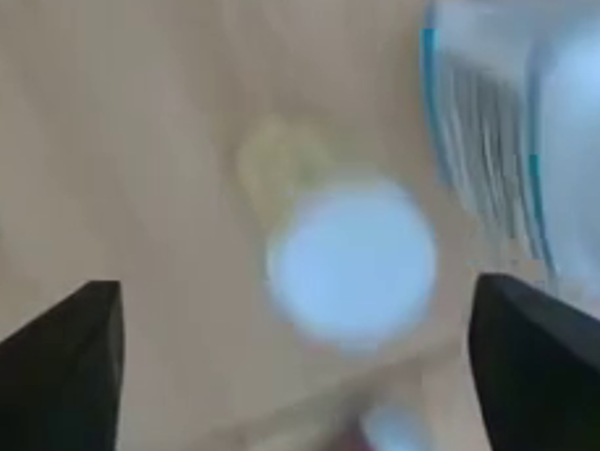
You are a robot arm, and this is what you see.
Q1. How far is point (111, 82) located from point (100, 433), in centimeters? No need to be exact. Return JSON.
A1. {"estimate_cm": 10}

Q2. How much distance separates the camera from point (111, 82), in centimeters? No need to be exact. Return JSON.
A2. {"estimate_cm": 18}

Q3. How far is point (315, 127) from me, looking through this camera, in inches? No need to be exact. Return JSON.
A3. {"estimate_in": 8}

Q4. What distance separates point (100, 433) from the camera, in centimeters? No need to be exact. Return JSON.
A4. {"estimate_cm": 9}

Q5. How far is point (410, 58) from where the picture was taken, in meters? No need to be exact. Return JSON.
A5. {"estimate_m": 0.19}

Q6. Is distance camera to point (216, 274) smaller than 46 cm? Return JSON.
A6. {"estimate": true}

